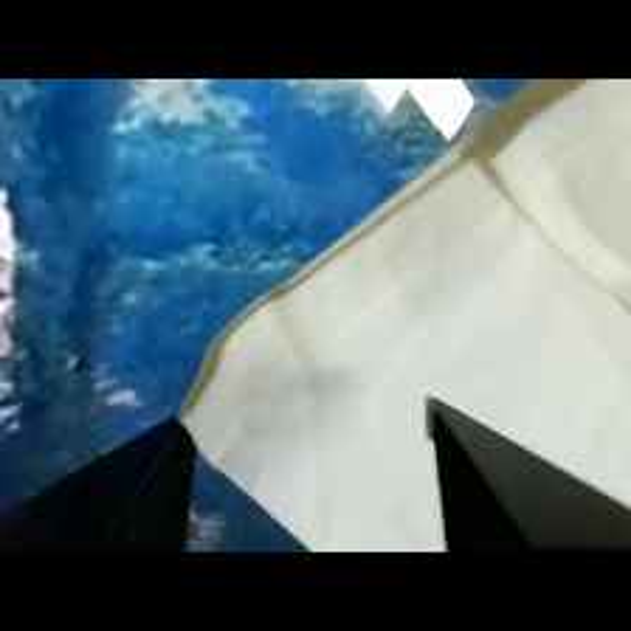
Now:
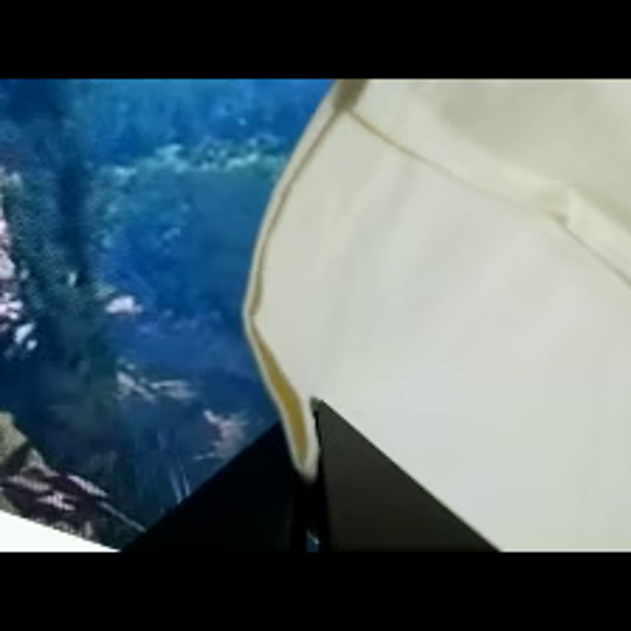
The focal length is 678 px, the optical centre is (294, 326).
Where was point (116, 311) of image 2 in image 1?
[116, 404]
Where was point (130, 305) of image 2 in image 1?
[132, 399]
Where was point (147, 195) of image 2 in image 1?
[170, 288]
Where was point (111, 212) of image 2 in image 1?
[126, 302]
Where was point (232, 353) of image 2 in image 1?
hidden
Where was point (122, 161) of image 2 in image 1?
[149, 251]
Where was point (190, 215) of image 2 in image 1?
[211, 313]
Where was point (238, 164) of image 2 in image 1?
[268, 268]
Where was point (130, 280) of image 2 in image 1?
[136, 372]
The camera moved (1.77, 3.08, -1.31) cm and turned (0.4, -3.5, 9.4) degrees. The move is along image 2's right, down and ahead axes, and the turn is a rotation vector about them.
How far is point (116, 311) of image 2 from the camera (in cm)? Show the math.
Match in image 1: (116, 404)
Lens distortion: small
With the camera's turn undone = (116, 404) rotated by (-0.4, 3.5, -9.4) degrees = (175, 432)
Disparity in y = 432 - 311 = 121 px
Pixels from centre = 432 - 326 = 106 px
Depth = (focal length * move down - pixels from centre * move ahead) / disparity = (678 * 3.08 - 106 * (-1.31)) / 121 = (2088.24 - (-138.86)) / 121 = 2227.1 / 121 = 18.4 cm
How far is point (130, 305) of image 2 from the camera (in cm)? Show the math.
Match in image 1: (132, 399)
Lens distortion: small
With the camera's turn undone = (132, 399) rotated by (-0.4, 3.5, -9.4) degrees = (189, 425)
Disparity in y = 425 - 305 = 120 px
Pixels from centre = 425 - 326 = 99 px
Depth = (focal length * move down - pixels from centre * move ahead) / disparity = (678 * 3.08 - 99 * (-1.31)) / 120 = (2088.24 - (-129.69)) / 120 = 2217.93 / 120 = 18.5 cm
